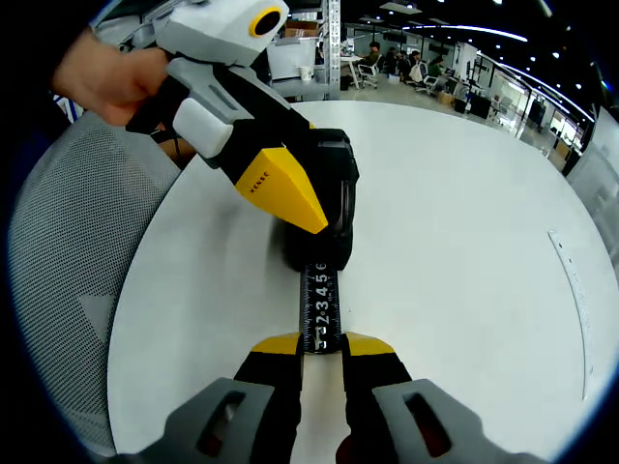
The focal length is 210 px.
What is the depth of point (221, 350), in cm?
11.8
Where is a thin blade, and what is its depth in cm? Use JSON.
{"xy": [320, 307], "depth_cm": 12.0}
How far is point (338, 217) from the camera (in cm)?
12.5
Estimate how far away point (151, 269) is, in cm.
15.9
